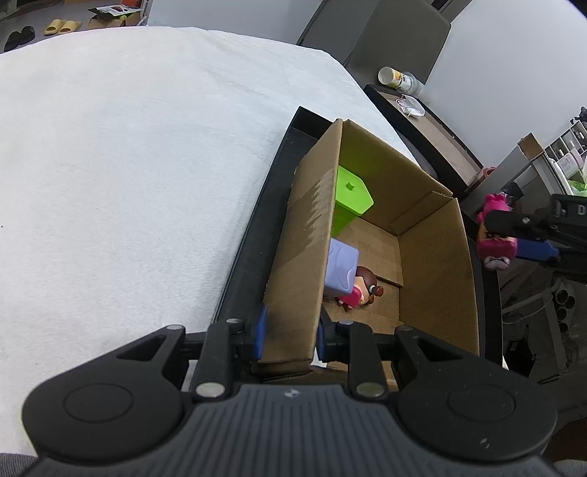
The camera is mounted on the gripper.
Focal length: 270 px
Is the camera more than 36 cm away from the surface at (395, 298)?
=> No.
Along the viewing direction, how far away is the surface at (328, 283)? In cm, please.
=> 18.8
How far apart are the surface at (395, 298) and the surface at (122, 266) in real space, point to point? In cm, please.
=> 25.4
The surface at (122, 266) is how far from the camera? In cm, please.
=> 17.2
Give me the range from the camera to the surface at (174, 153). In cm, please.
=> 23.9
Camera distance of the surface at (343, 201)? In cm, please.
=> 21.7
